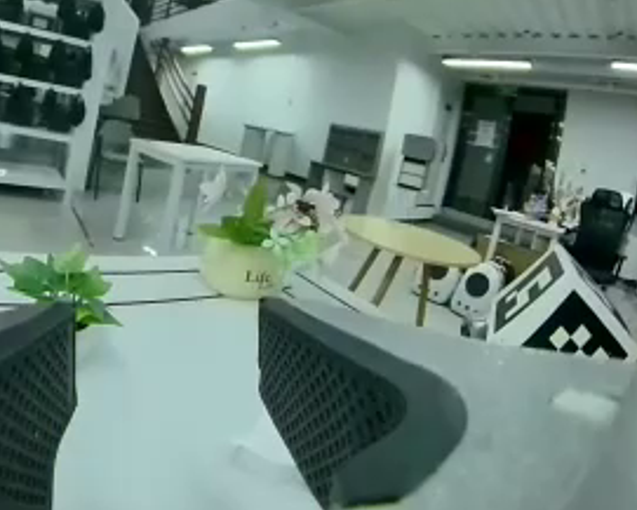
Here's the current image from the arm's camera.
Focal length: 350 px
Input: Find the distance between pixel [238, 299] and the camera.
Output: About 514mm.
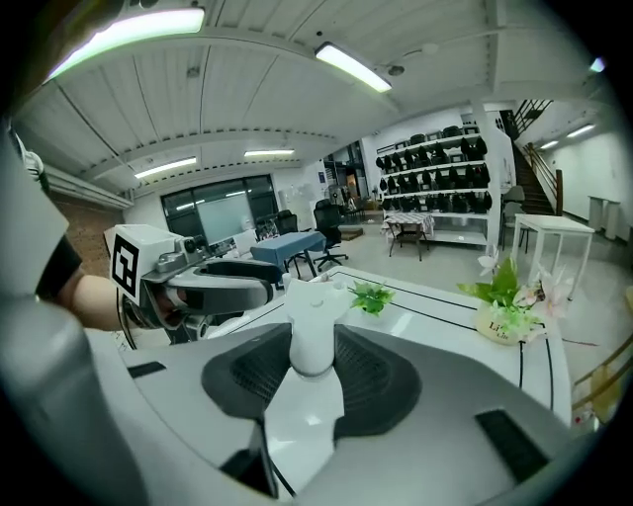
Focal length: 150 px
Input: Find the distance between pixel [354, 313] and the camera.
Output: About 386mm.
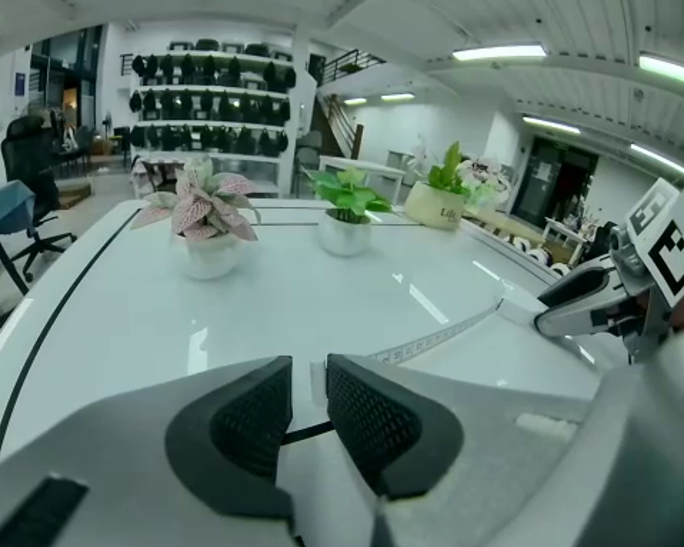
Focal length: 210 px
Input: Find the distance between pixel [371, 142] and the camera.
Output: About 5371mm.
